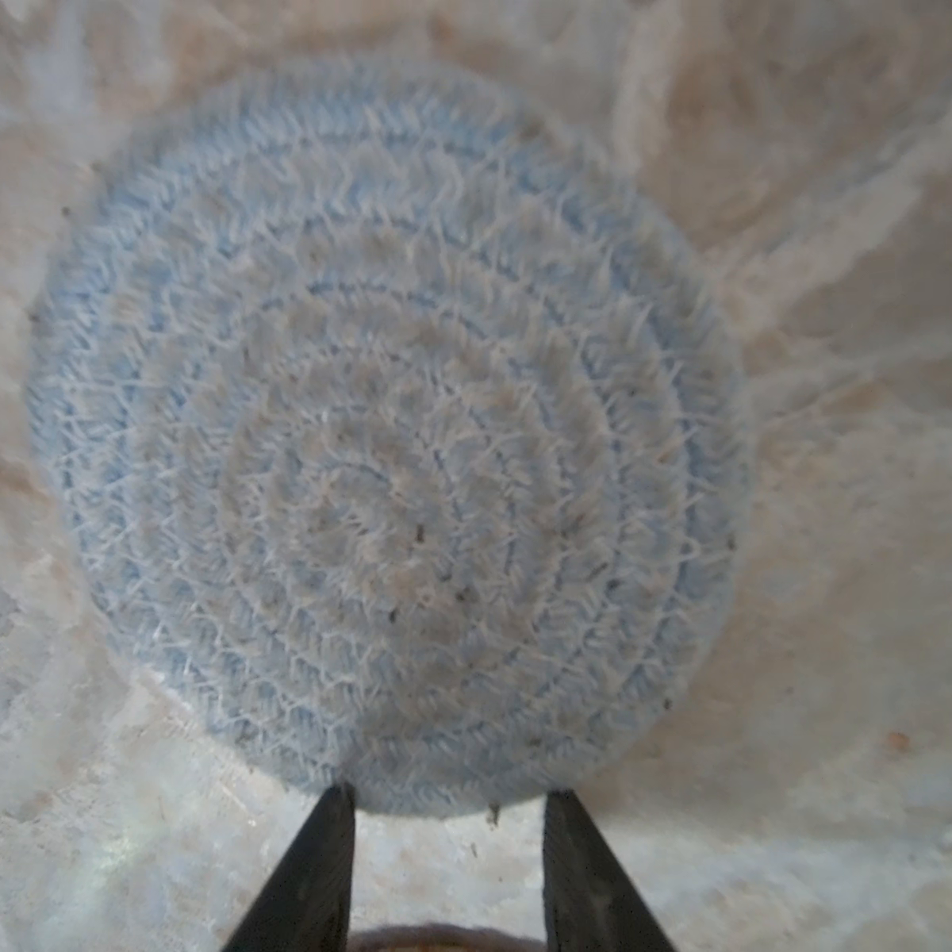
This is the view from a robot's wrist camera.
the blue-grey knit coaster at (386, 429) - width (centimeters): 11.3
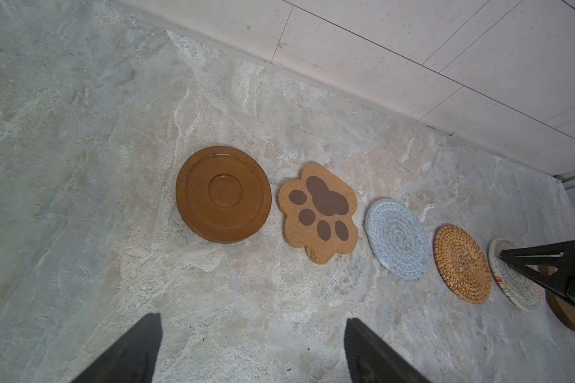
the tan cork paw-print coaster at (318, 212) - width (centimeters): 11.9
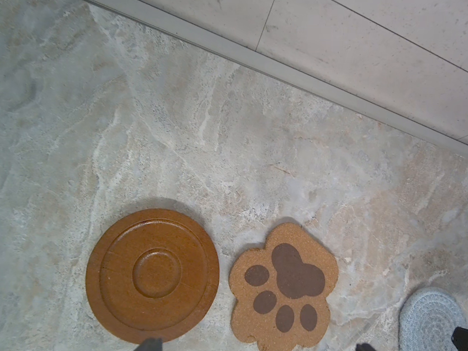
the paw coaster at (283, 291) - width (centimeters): 11.9
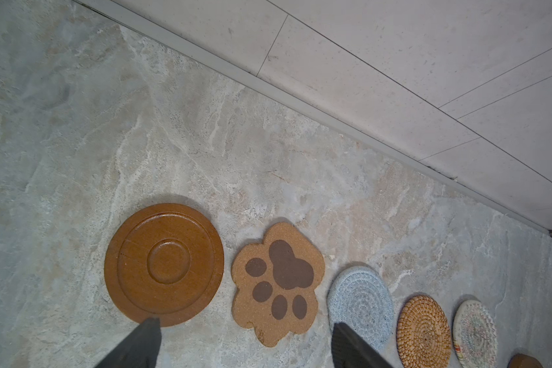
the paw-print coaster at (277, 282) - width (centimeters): 12.2
